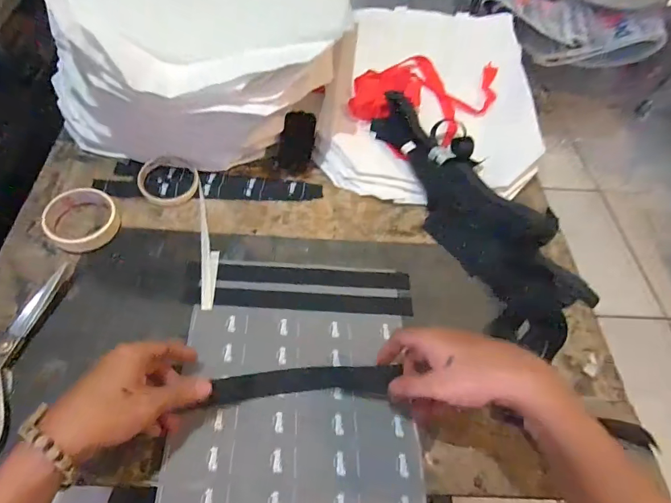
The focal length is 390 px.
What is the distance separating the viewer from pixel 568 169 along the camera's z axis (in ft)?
4.23

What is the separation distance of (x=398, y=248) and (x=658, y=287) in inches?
34.44

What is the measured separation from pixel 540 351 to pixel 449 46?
62.7 cm

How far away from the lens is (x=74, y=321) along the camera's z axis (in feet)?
1.40

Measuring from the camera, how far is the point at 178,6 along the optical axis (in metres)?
0.51

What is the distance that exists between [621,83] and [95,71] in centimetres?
158.8

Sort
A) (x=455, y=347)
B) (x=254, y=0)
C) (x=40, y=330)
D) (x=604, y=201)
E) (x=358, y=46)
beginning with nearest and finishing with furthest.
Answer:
(x=455, y=347), (x=40, y=330), (x=254, y=0), (x=358, y=46), (x=604, y=201)

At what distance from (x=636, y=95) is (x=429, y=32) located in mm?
953

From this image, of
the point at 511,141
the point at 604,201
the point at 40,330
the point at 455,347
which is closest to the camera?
the point at 455,347

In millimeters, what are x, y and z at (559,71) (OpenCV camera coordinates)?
(792, -642, 1477)

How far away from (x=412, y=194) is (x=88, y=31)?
0.47 m

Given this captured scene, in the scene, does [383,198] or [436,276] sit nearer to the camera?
[436,276]

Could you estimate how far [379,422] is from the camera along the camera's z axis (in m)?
0.41

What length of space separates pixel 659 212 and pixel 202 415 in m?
1.50

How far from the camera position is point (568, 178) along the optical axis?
1281mm

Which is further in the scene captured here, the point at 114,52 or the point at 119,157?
the point at 119,157

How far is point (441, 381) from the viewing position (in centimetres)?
35.1

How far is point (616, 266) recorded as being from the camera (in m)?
1.16

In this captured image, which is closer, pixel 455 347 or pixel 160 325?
pixel 455 347

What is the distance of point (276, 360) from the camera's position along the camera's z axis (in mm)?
440

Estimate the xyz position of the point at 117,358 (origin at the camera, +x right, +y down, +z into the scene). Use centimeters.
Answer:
(-18.6, 9.2, 31.1)

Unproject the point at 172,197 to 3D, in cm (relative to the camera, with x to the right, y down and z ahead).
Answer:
(-24.0, -7.9, 54.6)

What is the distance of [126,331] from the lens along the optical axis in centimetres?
44.3
